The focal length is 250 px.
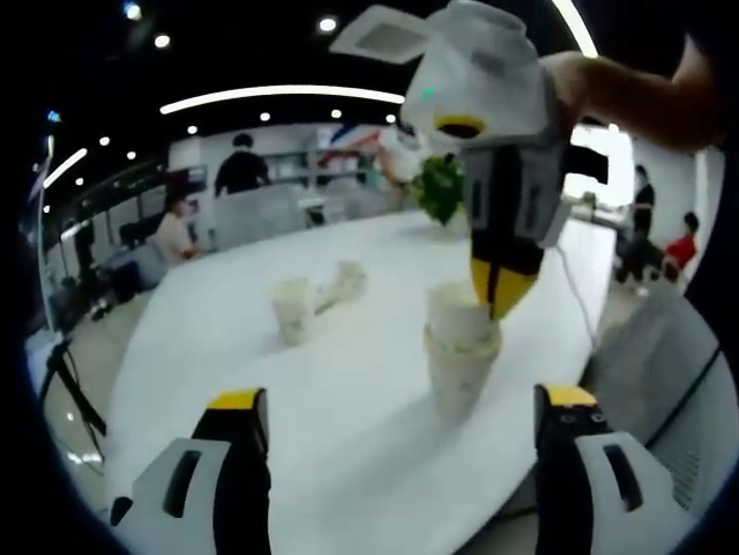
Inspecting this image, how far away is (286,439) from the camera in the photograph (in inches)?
7.69

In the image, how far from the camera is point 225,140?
3298mm

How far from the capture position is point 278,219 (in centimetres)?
109.5

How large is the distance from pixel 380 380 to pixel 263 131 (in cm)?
534.5

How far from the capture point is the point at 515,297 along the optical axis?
151mm

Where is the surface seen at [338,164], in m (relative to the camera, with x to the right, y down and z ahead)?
(-1.239, -2.668, 4.939)

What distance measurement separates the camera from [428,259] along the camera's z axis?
2.217 ft

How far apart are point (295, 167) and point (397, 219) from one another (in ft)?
14.009

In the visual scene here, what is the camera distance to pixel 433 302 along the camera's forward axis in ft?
0.617

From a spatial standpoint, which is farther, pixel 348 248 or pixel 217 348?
pixel 348 248

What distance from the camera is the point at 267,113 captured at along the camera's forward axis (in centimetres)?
358.8

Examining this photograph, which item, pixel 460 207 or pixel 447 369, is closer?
pixel 447 369

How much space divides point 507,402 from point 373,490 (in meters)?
0.168

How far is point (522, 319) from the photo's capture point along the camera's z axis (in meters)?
0.378

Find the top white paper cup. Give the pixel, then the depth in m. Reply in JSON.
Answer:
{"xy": [462, 315], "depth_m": 0.172}

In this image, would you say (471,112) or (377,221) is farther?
(377,221)

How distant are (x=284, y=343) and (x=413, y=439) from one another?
242 mm

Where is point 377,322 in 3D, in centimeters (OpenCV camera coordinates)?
(-2.8, 6.1, 40.0)

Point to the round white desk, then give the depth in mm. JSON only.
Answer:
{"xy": [346, 416], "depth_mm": 230}
